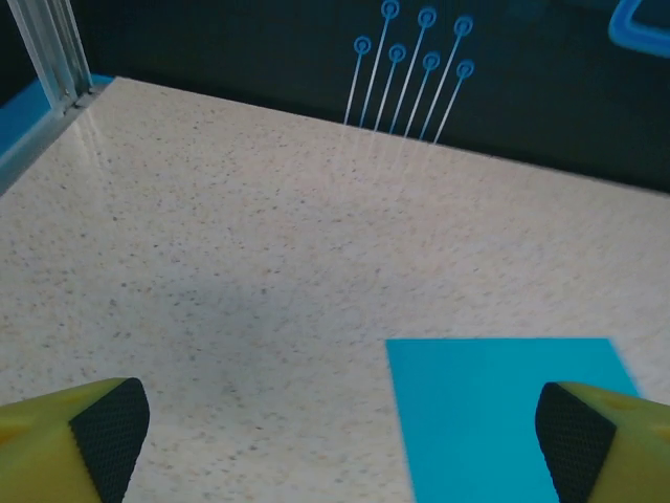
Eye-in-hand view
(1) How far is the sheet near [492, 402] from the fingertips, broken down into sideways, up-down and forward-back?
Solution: 106 mm right, 150 mm down and 138 mm forward in the hand's frame.
